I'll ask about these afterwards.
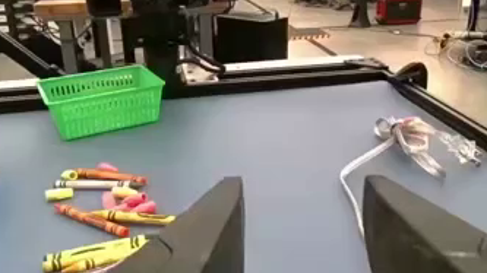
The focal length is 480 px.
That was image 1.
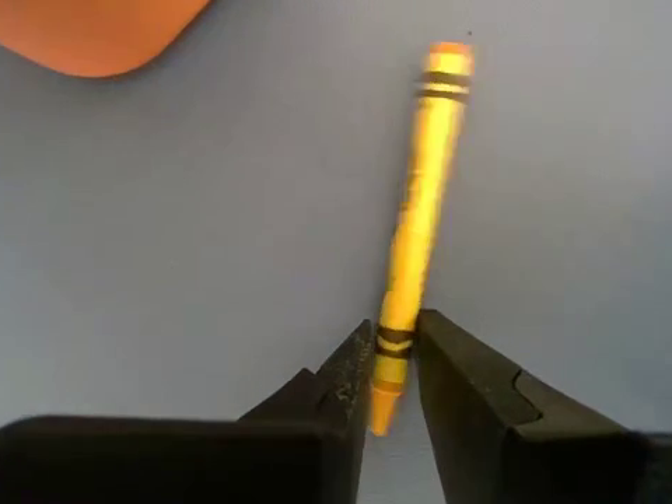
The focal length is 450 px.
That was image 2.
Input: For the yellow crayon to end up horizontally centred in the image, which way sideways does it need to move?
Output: left
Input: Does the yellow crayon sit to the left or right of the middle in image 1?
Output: left
